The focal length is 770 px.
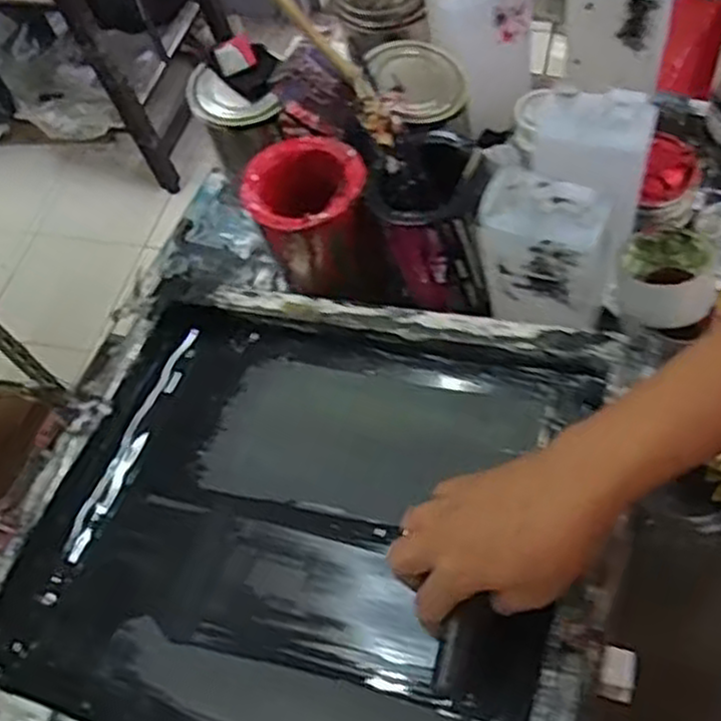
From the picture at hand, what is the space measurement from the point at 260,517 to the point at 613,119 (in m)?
0.440

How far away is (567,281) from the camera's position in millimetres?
601

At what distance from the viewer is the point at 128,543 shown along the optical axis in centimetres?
70.0

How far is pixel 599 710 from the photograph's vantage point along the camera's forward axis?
60.9cm

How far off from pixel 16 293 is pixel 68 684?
4.977ft

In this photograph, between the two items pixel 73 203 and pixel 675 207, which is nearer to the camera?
pixel 675 207

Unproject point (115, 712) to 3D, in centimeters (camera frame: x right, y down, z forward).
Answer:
(-17.8, 26.0, 63.3)

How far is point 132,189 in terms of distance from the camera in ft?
6.836

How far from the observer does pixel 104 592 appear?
2.248 ft

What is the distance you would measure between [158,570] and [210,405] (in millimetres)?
157

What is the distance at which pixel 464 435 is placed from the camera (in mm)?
642

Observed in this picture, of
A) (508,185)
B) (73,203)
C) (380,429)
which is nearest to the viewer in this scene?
(508,185)

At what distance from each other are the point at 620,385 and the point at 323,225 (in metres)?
0.287

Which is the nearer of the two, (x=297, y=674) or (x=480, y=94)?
(x=297, y=674)

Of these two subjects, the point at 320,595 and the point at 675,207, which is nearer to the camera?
the point at 320,595

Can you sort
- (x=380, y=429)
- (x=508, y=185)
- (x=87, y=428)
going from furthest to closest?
(x=87, y=428) > (x=380, y=429) > (x=508, y=185)

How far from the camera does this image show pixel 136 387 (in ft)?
2.530

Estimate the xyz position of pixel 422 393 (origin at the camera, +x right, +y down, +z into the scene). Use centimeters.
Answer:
(5.6, 2.7, 67.5)

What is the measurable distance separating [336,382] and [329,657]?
226mm

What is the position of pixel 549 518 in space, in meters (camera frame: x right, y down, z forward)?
(0.105, 0.086, 0.423)

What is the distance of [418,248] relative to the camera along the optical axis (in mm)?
671

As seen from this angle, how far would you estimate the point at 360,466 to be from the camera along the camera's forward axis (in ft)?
2.196

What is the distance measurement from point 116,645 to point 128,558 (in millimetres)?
67
